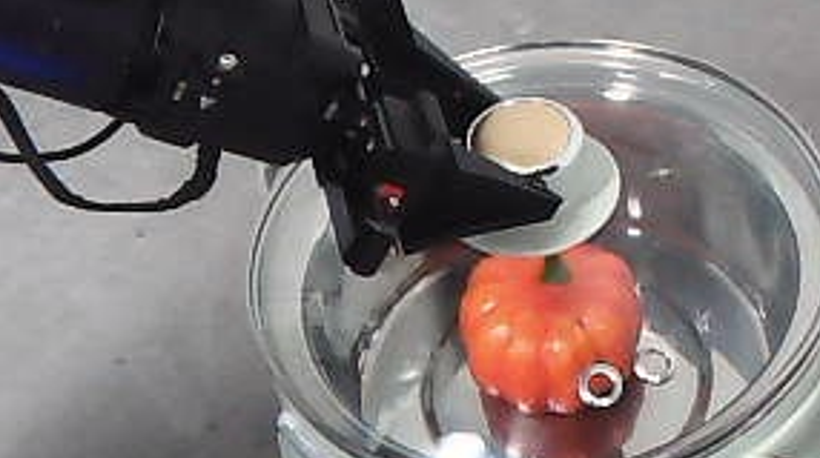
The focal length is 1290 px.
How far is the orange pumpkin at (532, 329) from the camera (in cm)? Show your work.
Physical size ≈ 7.8 cm
Endpoints: (460, 329), (637, 329)
Size in the image = 637 - 460 = 177 px
Distance from the camera = focal length * physical size / size in the image = 1290 * 7.8 / 177 = 56.8 cm
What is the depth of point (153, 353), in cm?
68.0
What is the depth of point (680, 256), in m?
0.62
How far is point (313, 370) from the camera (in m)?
0.52
